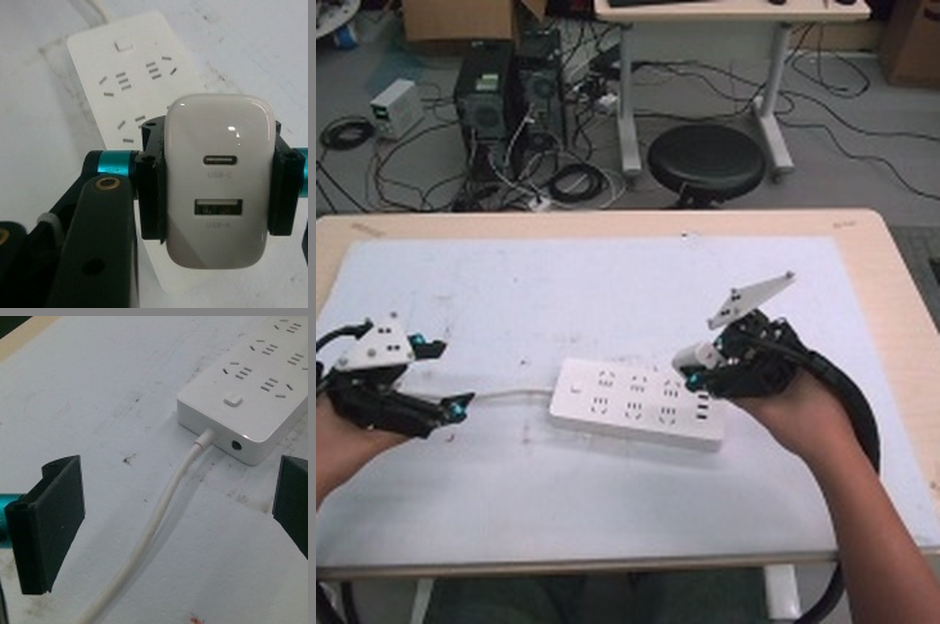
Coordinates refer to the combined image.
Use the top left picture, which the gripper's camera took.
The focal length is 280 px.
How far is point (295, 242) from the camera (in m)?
0.207
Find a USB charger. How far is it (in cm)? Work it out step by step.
Position in the image: (218, 180)
Edge pixels: (217, 269), (221, 93)
Apparent span = √((221 − 217)² + (269 − 93)²) = 176 px
Real span ≈ 6.1 cm
Distance from the camera = focal length × real span / apparent span = 280 × 6.1 / 176 = 9.7 cm
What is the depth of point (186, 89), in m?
0.216
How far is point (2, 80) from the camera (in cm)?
24.8
